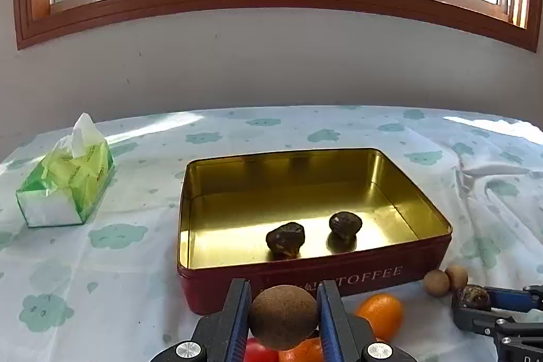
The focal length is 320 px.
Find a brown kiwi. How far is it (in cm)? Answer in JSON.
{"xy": [285, 312], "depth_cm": 10.7}
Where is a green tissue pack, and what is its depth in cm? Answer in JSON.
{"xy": [60, 193], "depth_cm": 30.8}
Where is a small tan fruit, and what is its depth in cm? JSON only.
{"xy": [436, 281], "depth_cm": 25.2}
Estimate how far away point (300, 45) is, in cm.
70.4
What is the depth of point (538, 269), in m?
0.269
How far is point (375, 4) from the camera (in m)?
0.651
